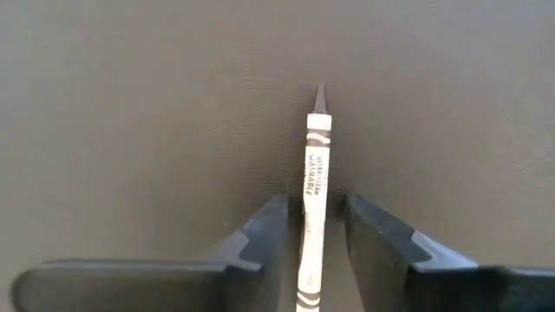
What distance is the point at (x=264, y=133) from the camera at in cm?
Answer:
About 10.7 centimeters.
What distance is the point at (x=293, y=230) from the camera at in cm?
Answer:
About 10.9 centimeters.
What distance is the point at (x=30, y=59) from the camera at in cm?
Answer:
About 10.5 centimeters.
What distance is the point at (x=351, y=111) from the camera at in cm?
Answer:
About 10.5 centimeters.
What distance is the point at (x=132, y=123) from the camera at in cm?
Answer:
About 10.7 centimeters.
